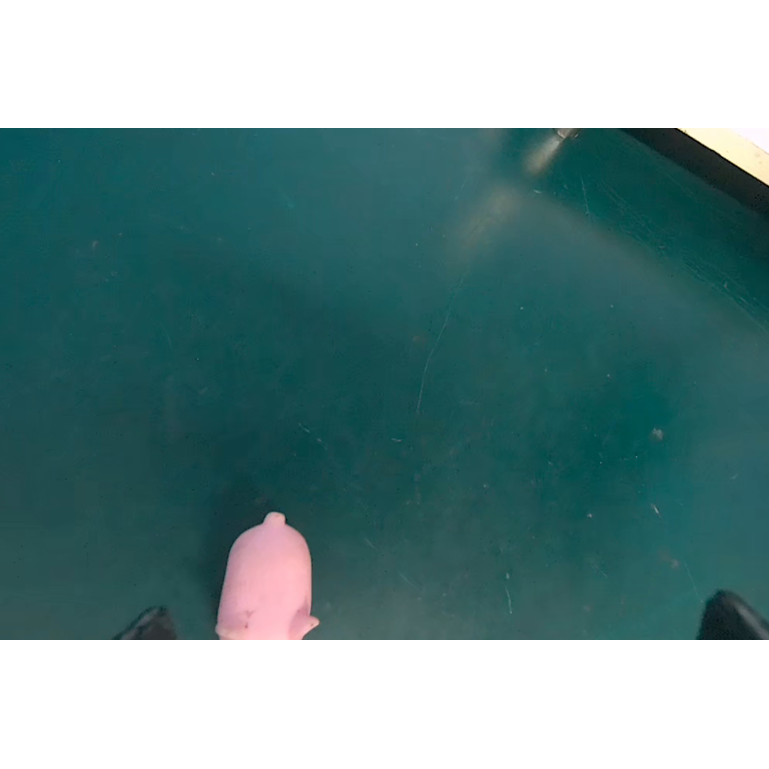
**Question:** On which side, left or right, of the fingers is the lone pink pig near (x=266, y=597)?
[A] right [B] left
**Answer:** [B]

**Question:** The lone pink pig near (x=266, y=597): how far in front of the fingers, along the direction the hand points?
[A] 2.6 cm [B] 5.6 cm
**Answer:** [B]

